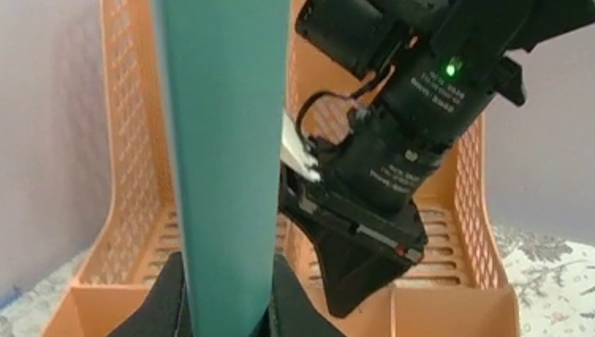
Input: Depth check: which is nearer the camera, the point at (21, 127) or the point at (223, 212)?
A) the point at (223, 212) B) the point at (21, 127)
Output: A
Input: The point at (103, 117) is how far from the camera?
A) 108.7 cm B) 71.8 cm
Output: B
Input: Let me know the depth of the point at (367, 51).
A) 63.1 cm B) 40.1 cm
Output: B
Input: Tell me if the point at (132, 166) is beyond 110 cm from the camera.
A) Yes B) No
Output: B
